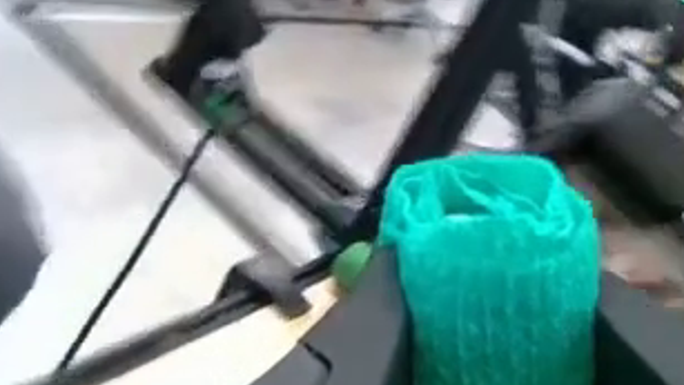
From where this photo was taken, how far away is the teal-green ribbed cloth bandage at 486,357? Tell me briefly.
The range from the camera to the teal-green ribbed cloth bandage at 486,357 is 0.080 m.

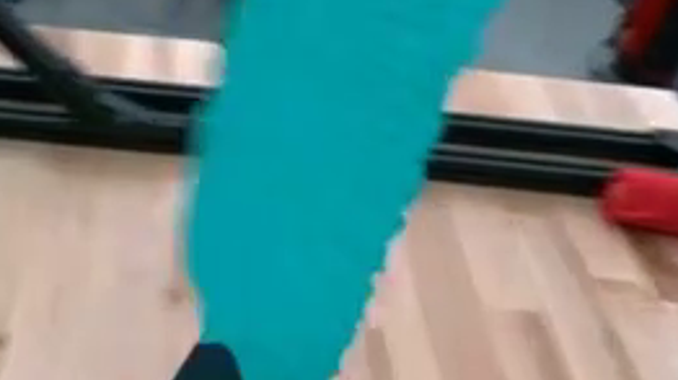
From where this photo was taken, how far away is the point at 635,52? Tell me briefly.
The range from the camera to the point at 635,52 is 2.718 m.

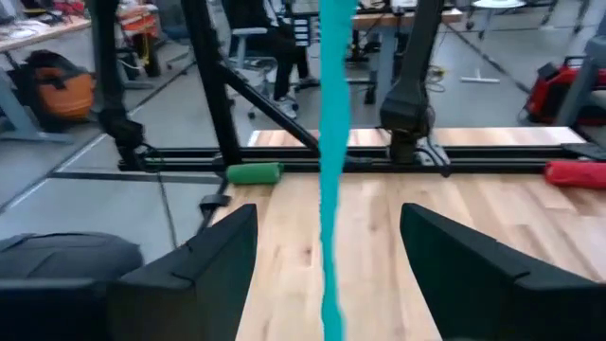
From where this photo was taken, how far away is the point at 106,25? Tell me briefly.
The range from the camera to the point at 106,25 is 0.559 m.

